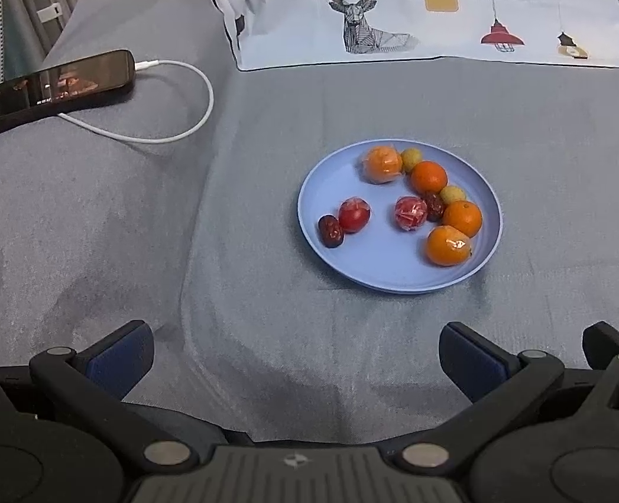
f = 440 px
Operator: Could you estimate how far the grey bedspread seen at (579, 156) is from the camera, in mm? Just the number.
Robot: 472
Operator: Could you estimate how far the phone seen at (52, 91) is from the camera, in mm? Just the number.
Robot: 321
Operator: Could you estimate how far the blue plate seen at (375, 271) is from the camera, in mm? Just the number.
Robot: 395
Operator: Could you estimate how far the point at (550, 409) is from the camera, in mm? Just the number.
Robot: 83
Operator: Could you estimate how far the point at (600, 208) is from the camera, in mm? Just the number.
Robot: 419
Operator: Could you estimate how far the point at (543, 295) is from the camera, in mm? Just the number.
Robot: 365
